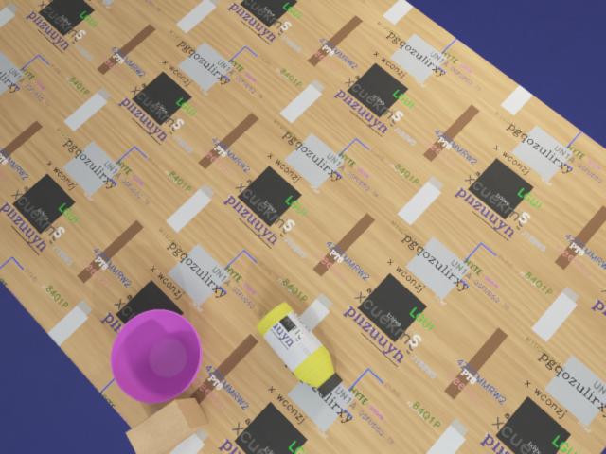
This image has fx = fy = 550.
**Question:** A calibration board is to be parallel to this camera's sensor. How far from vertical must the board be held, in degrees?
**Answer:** 74 degrees

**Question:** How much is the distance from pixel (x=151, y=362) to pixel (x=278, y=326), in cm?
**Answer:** 17 cm

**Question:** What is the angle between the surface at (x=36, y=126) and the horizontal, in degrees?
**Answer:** 0 degrees

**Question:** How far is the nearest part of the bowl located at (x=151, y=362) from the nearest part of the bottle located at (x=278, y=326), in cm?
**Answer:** 7 cm

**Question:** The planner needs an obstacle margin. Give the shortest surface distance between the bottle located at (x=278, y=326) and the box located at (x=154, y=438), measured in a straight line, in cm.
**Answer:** 11 cm

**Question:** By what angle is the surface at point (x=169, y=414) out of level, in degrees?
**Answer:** 0 degrees

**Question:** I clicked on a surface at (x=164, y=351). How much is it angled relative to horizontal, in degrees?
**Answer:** 0 degrees

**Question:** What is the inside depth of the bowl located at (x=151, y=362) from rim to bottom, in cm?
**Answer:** 5 cm

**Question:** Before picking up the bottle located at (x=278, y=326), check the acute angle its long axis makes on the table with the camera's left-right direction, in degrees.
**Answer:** 49 degrees

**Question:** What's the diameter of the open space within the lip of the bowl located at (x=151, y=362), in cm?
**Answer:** 10 cm

